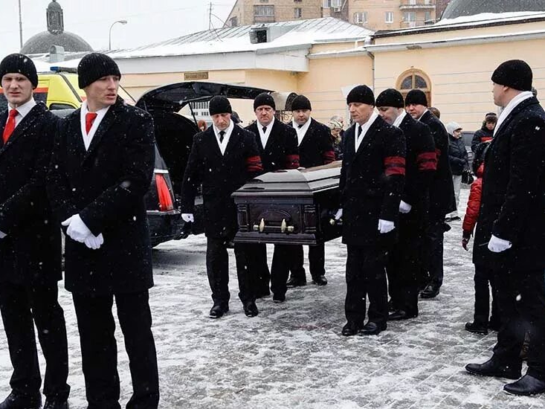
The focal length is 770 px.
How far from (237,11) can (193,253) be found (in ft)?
212

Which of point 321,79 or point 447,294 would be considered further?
point 321,79

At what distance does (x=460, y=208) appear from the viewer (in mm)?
14342

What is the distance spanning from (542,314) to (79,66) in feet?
9.49

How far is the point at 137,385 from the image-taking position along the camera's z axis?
3.83 m

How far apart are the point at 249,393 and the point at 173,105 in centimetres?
590

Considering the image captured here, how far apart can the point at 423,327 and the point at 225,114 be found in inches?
91.2

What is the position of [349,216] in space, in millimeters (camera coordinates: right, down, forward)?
(559, 84, 5608)

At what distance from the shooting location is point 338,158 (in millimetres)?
10242

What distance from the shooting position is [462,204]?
15.0m

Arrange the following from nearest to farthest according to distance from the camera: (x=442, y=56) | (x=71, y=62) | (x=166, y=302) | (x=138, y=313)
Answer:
(x=138, y=313) < (x=166, y=302) < (x=442, y=56) < (x=71, y=62)

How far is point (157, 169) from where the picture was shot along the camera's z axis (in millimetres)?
8201

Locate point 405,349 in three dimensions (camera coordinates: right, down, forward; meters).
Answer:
(0.91, 0.99, 5.27)

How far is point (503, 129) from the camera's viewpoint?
4.45m

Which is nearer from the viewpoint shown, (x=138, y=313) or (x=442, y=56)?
(x=138, y=313)

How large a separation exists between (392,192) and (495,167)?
108cm

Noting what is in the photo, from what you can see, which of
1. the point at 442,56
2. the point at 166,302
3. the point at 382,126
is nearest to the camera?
the point at 382,126

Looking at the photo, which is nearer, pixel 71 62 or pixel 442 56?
pixel 442 56

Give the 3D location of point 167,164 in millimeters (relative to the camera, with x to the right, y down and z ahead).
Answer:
(-1333, -506, 9714)

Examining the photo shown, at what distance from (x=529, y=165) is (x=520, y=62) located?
65 centimetres

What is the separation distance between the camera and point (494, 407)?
414 centimetres

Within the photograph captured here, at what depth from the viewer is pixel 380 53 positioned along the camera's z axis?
26.4 meters

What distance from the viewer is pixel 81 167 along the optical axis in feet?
12.3
